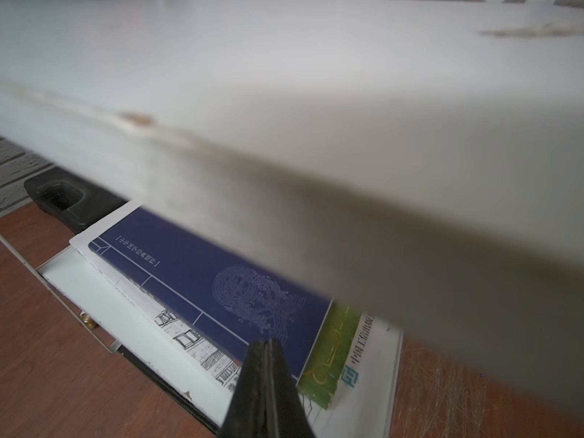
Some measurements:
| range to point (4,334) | 323mm |
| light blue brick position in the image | Light blue brick not found |
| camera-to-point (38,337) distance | 325mm |
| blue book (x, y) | (216,280) |
